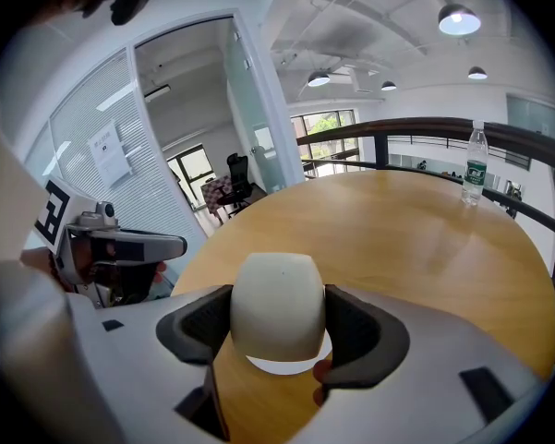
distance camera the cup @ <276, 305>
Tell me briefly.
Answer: Maybe 66 millimeters.
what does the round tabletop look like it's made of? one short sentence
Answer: It looks like wood or a wood-effect laminate.
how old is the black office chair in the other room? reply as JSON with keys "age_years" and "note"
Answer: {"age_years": null, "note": "can't tell the chair's age from a photo"}
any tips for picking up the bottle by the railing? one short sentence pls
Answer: Grip it gently around the middle and keep it upright so it doesn't get crushed or tip over.
